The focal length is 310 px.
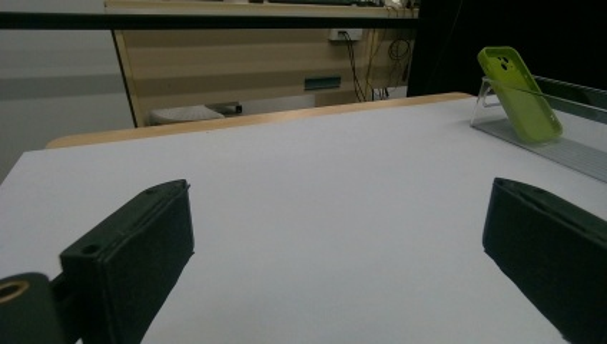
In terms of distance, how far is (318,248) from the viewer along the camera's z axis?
233 millimetres

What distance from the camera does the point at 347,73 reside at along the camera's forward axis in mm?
1669

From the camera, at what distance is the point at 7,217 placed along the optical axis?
0.823 ft

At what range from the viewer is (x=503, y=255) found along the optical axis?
8.8 centimetres

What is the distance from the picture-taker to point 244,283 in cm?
20.2

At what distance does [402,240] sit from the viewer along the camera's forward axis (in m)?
0.244

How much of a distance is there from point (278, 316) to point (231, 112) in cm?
210.9

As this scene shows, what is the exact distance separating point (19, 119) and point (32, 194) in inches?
47.31

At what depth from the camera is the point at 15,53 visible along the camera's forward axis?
1.053 m

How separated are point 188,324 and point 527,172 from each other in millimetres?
374

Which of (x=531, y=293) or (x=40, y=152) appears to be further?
(x=40, y=152)

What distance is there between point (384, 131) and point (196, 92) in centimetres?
116.7

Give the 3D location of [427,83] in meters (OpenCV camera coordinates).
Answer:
(0.580, -0.415, 1.458)

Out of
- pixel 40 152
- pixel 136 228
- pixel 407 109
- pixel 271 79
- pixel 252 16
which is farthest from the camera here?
pixel 271 79

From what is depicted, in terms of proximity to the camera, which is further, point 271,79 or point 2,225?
point 271,79

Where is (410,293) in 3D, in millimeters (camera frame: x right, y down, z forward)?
(69, 78, 200)

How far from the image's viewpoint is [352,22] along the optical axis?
3.913 ft

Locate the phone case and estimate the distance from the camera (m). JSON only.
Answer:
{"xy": [523, 93], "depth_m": 0.396}
